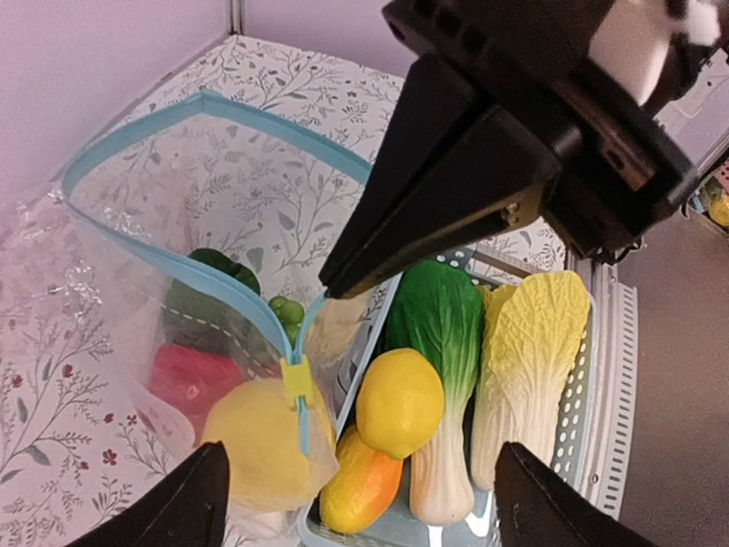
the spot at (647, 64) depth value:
7.4cm
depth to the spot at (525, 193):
8.8cm
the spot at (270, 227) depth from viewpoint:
44.4cm
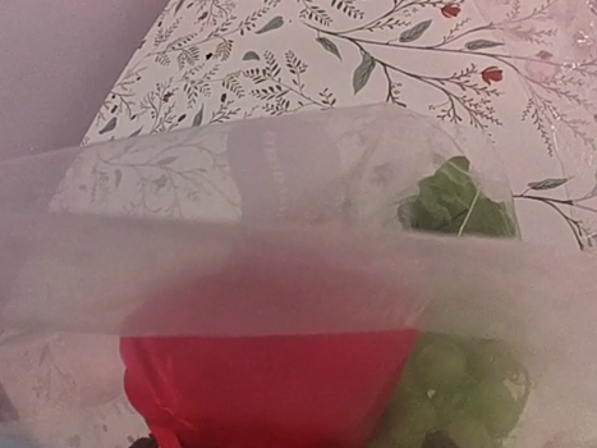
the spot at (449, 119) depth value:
27.2cm
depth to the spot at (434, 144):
26.9cm
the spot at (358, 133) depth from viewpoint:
29.6cm
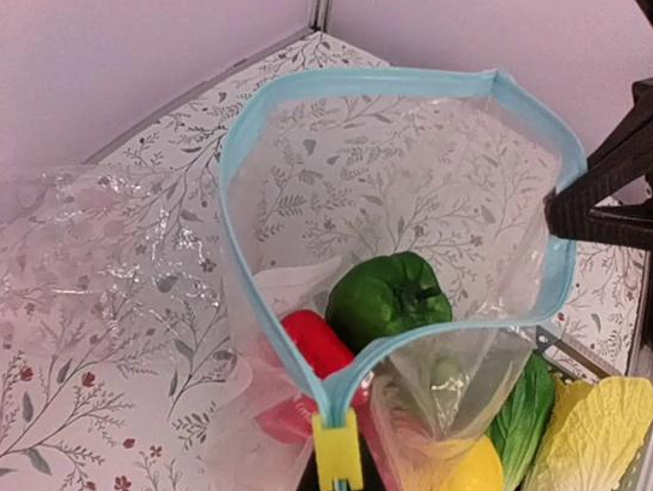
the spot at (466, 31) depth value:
61.2cm
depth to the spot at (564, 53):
53.1cm
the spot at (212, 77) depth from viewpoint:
62.2cm
